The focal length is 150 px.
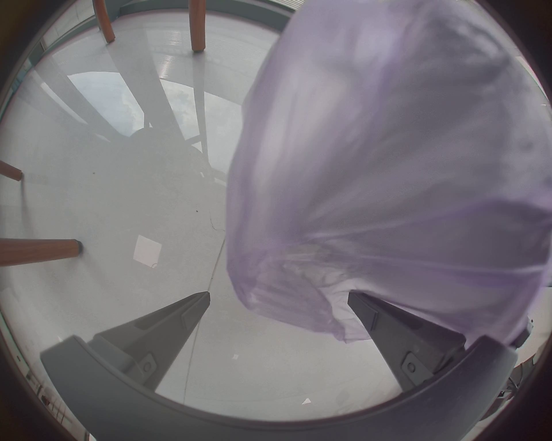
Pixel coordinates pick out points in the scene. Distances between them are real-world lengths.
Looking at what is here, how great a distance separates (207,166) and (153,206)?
94 mm

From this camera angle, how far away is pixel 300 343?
0.245 meters

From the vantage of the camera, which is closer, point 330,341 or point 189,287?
point 189,287

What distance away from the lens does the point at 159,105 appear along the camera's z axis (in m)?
0.160

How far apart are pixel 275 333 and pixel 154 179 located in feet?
1.022

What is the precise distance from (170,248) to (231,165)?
14.4 centimetres

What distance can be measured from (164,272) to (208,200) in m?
0.120

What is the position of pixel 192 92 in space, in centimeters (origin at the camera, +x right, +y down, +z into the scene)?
(-13.4, -20.9, 17.6)

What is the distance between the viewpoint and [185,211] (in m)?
0.183

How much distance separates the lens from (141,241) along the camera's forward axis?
162 millimetres

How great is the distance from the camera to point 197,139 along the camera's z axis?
18.5 cm

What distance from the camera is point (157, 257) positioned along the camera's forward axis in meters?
0.170

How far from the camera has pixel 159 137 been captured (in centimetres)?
16.6

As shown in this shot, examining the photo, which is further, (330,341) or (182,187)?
(330,341)

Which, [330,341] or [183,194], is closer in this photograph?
[183,194]

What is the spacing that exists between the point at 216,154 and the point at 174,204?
3.57 inches

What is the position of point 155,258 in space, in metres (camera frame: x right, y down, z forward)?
(-0.166, 0.051, 0.169)

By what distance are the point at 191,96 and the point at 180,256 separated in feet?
0.820

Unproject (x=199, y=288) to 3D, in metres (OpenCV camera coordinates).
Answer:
(-0.109, 0.097, 0.189)

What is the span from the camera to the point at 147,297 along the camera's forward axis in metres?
0.162

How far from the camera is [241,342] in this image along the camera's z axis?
0.681ft
